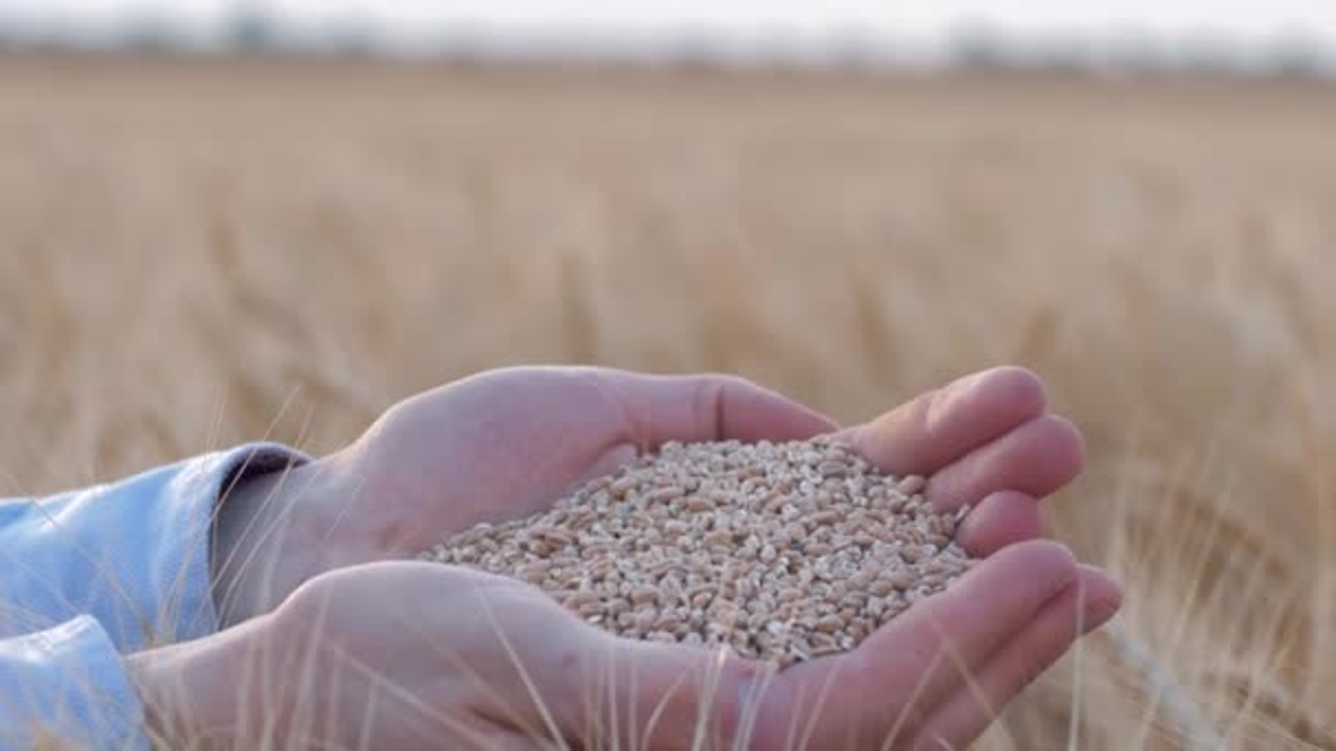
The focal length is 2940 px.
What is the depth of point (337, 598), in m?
0.545
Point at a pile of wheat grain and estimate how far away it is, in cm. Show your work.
Position in the image: (732, 550)
Opposite edges: (425, 554), (961, 550)
Span in the image = √((961 - 425)² + (554 - 550)²) = 536 px
Real span ≈ 11.5 cm
Depth = focal length × real span / span in the image = 2940 × 11.5 / 536 = 63.1 cm
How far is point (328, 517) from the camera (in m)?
0.641
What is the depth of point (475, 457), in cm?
64.9
